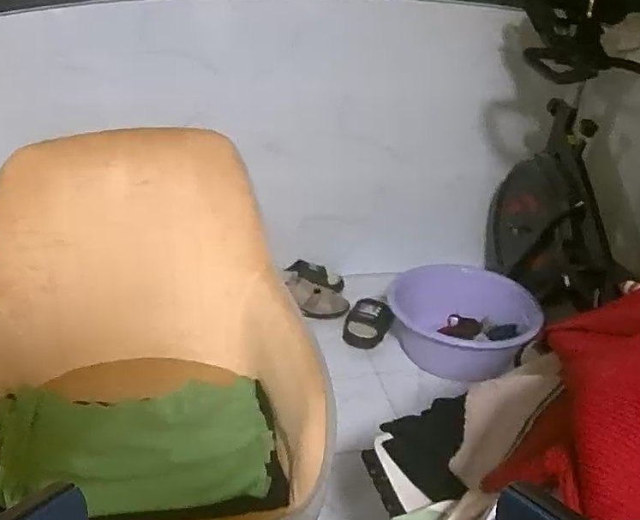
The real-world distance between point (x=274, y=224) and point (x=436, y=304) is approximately 0.58 m.
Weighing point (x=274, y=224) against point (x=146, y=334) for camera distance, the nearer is point (x=146, y=334).
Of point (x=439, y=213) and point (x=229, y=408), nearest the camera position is point (x=229, y=408).
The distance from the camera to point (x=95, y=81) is 1.78 m.
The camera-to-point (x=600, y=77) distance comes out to 1.82 m.
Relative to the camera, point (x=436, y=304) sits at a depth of 1.98 m.
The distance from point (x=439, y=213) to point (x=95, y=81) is 1.20 m.
